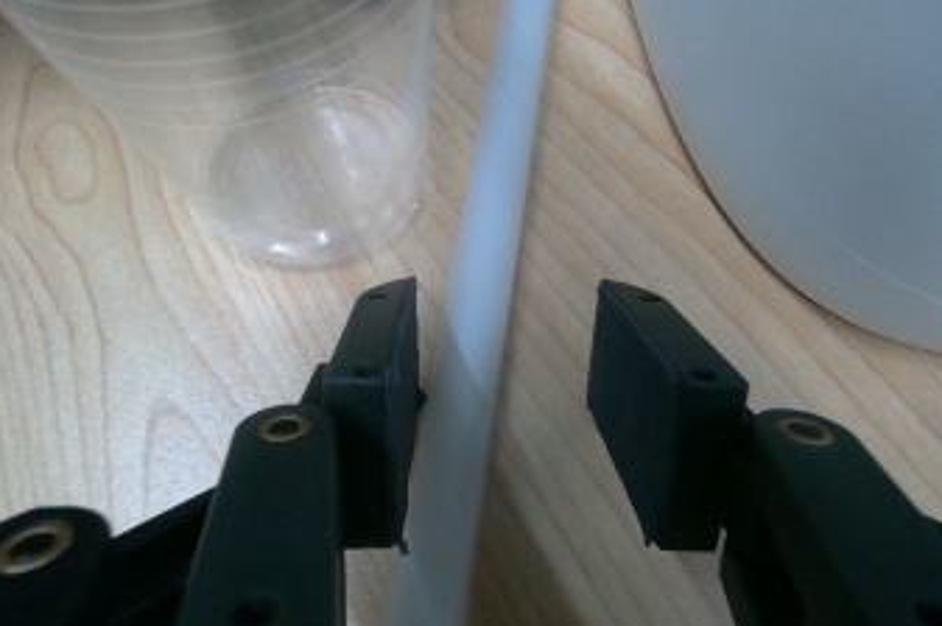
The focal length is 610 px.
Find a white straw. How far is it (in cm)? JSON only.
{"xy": [431, 585], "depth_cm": 10.0}
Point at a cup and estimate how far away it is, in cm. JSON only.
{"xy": [314, 171], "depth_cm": 12.3}
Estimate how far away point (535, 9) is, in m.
0.148
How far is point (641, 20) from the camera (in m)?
0.143
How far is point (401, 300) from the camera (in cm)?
8.9
